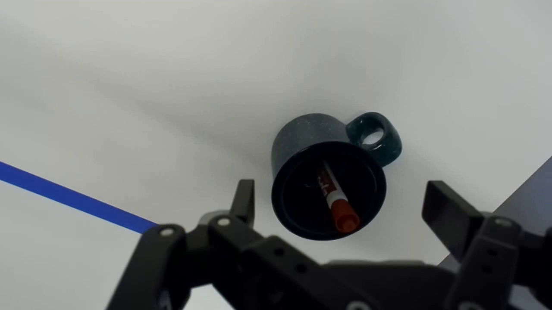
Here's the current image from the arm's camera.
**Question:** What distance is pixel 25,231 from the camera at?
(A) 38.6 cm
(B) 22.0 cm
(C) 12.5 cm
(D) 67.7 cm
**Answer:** A

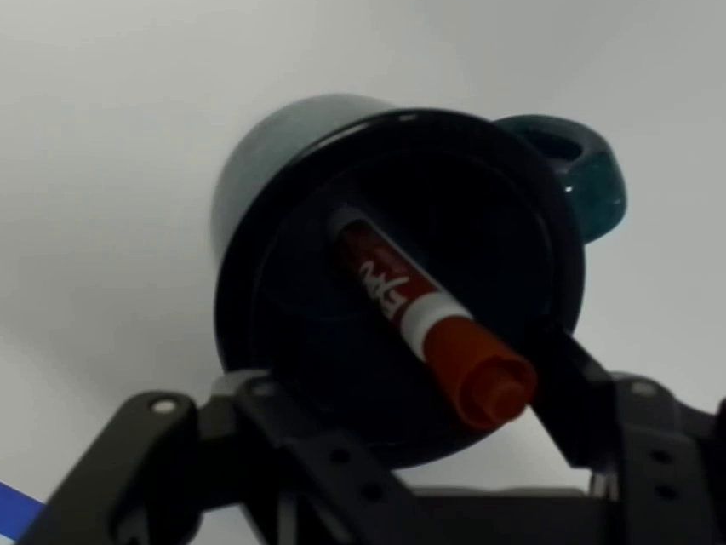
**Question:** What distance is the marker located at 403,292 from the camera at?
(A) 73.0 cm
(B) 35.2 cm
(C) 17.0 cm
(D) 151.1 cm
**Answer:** C

